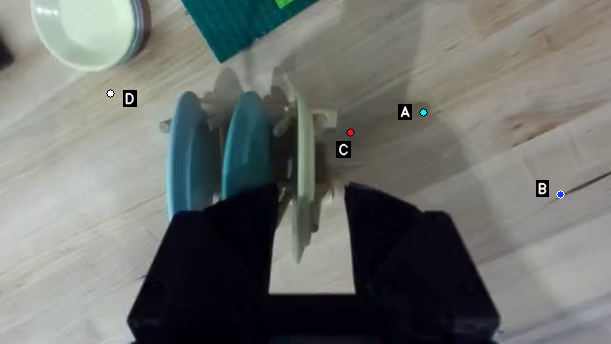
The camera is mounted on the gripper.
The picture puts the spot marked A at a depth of 28.4 centimetres.
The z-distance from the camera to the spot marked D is 30.2 centimetres.
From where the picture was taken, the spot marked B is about 29.4 centimetres away.
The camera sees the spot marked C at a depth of 29.3 centimetres.
